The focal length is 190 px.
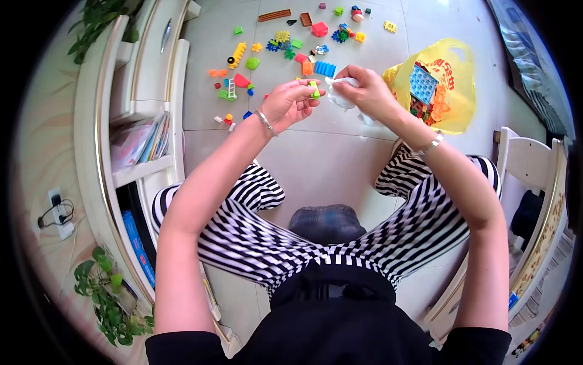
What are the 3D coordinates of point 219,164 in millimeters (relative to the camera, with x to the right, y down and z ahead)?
(-111, -33, 252)

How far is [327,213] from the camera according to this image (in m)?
0.631

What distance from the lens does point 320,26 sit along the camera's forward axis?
46.4cm

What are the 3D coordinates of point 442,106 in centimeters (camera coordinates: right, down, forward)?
(49.1, -27.2, 44.1)

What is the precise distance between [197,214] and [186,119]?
64.6 centimetres

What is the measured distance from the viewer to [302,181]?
685mm

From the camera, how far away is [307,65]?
54.6cm

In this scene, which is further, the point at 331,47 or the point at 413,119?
the point at 331,47

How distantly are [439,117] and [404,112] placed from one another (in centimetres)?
40.4

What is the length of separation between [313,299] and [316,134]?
0.525m

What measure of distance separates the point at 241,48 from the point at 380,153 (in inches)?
25.59

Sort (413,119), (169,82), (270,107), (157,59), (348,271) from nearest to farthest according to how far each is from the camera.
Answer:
(413,119), (270,107), (348,271), (157,59), (169,82)

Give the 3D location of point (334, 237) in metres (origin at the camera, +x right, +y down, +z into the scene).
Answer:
(0.106, 0.141, 0.509)

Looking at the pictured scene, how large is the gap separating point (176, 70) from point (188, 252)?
0.691m

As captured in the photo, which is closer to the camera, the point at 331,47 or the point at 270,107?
the point at 270,107

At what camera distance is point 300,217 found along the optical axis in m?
0.644

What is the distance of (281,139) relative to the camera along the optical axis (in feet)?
2.131

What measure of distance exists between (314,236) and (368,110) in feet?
1.228

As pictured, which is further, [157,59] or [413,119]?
[157,59]

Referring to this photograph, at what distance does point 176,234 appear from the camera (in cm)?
20.4

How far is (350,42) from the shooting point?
50.9cm

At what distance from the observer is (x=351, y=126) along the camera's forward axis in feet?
2.076

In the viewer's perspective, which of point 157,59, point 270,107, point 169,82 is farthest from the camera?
point 169,82
